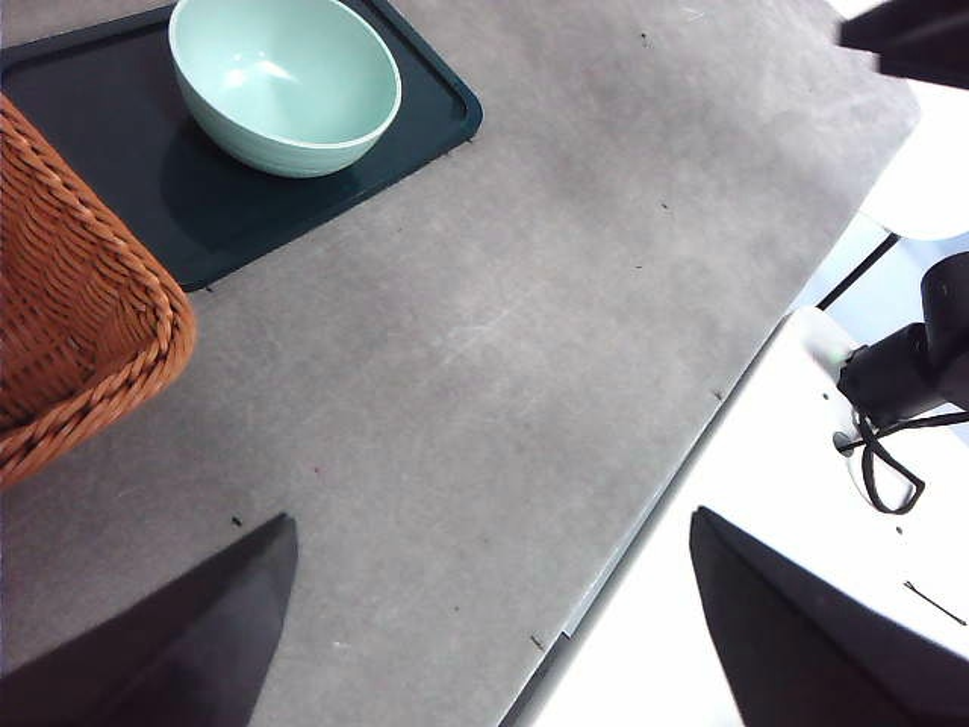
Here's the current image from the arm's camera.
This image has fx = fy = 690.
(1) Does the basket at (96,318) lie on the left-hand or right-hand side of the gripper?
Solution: left
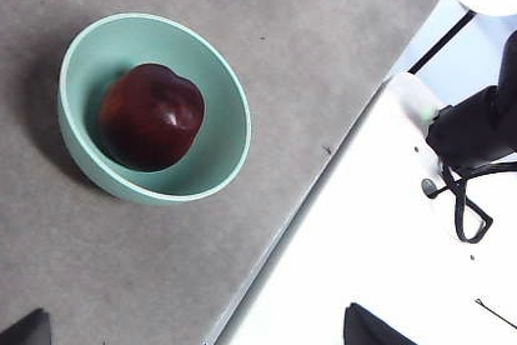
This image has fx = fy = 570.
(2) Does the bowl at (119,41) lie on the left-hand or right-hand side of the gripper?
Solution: left
